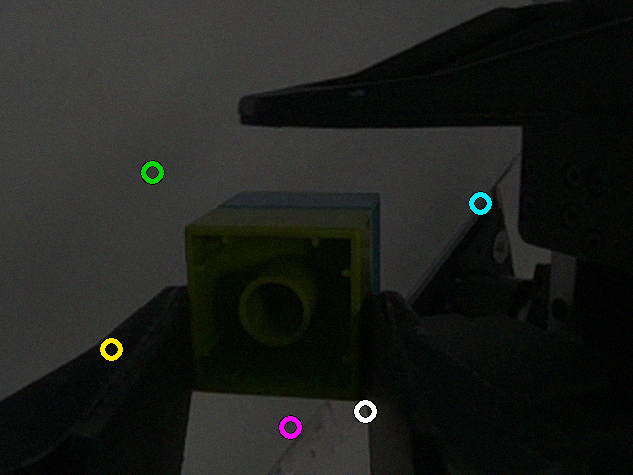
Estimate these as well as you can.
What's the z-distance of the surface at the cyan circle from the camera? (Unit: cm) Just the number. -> 64.6
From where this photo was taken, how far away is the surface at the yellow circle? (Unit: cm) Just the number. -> 10.9
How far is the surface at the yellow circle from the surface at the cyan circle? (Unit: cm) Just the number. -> 56.4
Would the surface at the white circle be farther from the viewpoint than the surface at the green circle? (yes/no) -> Yes
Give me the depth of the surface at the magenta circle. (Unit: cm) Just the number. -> 48.4
